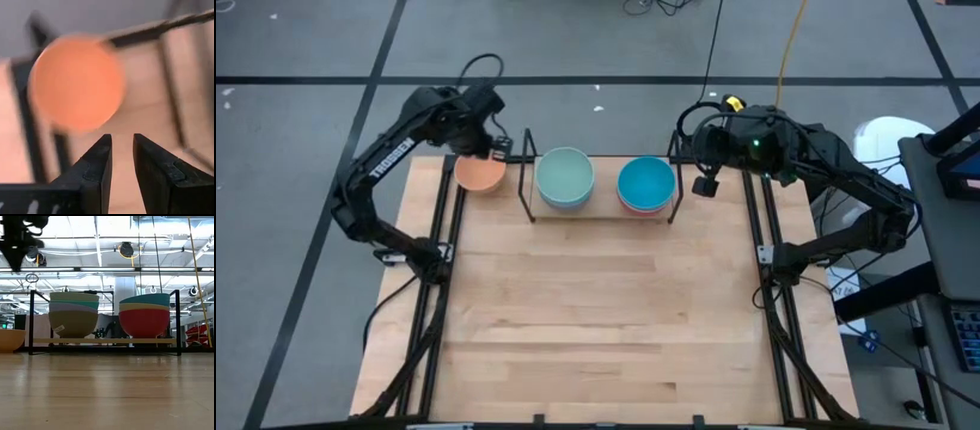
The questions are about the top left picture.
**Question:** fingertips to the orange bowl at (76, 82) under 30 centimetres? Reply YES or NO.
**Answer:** YES

